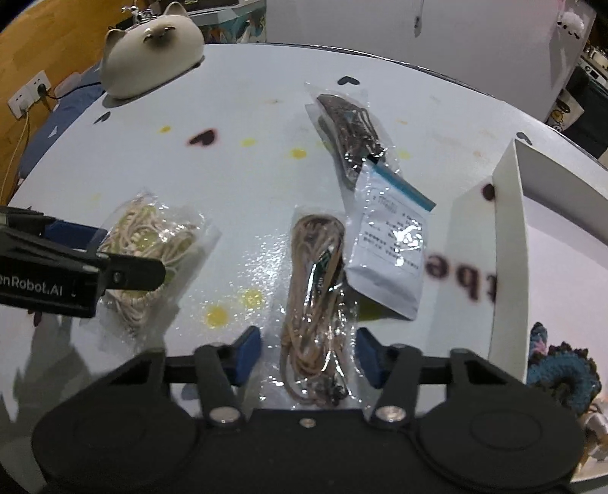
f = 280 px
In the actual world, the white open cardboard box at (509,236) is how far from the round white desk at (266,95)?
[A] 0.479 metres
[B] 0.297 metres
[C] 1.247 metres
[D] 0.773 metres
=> B
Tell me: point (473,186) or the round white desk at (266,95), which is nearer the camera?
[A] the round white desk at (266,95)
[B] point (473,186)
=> B
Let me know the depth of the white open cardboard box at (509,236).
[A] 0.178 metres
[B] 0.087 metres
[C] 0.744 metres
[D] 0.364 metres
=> A
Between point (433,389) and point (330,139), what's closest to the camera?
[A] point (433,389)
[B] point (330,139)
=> A
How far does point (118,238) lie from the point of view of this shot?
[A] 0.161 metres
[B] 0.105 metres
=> A
